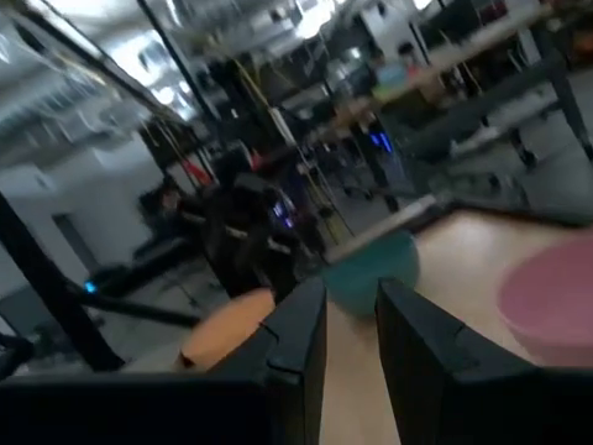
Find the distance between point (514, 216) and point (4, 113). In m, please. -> The 3D distance between point (514, 216) and point (4, 113) comes to 4.223 metres.
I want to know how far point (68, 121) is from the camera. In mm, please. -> Point (68, 121) has a depth from the camera of 4020 millimetres.
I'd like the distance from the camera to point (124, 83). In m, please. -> The depth of point (124, 83) is 3.359 metres.
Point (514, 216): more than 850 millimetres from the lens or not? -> Nope
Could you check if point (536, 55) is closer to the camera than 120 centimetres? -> Nope
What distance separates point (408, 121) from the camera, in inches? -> From where the picture was taken, point (408, 121) is about 104.8 inches away.
